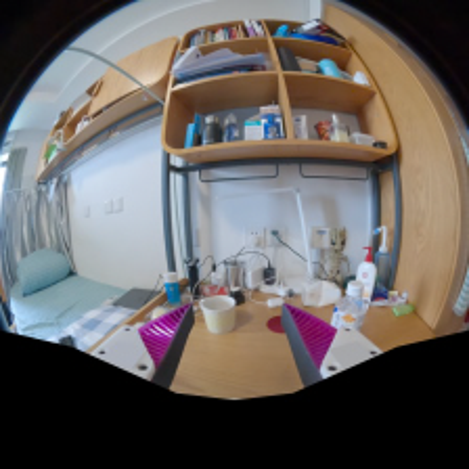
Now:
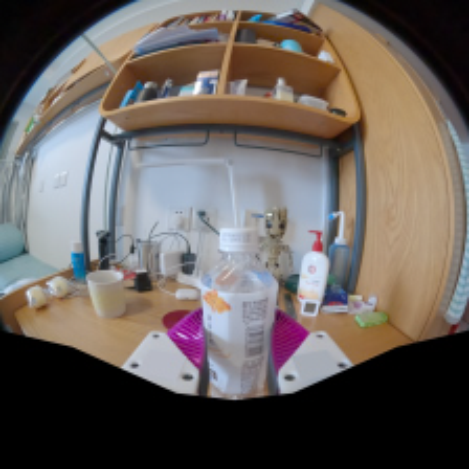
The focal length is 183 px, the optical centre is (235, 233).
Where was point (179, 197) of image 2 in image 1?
[252, 220]
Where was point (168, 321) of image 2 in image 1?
[273, 326]
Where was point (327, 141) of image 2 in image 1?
[371, 164]
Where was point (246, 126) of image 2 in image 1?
[308, 158]
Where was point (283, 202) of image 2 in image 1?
[339, 217]
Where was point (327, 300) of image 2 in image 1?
[374, 296]
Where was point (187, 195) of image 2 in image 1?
[260, 218]
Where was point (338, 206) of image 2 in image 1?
[380, 216]
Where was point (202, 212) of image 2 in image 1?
[275, 231]
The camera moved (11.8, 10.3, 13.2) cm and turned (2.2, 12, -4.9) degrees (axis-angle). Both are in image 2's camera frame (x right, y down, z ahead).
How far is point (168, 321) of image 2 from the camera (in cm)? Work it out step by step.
In image 1: (273, 326)
Lens distortion: too large to triangulate
Depth by eye ≈ 32.2 cm
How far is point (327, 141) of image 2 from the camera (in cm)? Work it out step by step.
In image 1: (371, 164)
Lens distortion: too large to triangulate
Depth by eye ≈ 48.9 cm
